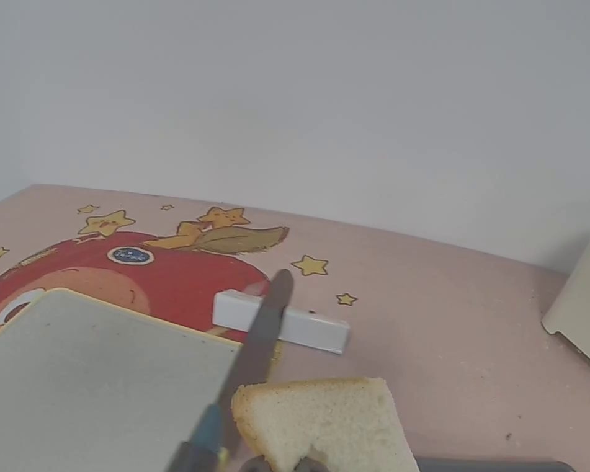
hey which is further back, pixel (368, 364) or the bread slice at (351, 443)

Pixel (368, 364)

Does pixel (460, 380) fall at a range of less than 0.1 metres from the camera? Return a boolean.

False

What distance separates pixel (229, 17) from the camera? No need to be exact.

0.39 metres

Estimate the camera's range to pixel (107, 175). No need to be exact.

0.54 metres

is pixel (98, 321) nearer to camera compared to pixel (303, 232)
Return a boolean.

True

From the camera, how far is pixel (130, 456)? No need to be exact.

0.16 metres

